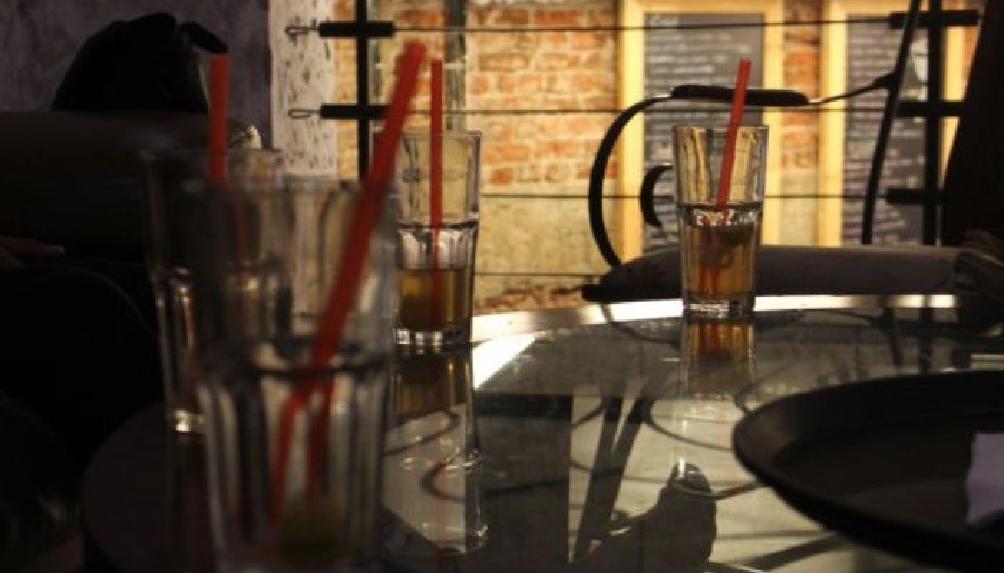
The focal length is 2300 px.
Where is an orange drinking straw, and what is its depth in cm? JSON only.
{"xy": [349, 278], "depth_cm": 88.3}
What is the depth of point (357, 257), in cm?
88.1
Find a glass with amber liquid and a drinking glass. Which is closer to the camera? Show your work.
Glass with amber liquid: at (438, 241), depth ≈ 147.5 cm
Drinking glass: at (175, 258), depth ≈ 119.9 cm
Compare the depths: 119.9 < 147.5
Closer: drinking glass
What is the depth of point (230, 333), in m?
0.907
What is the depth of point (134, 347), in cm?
170.2
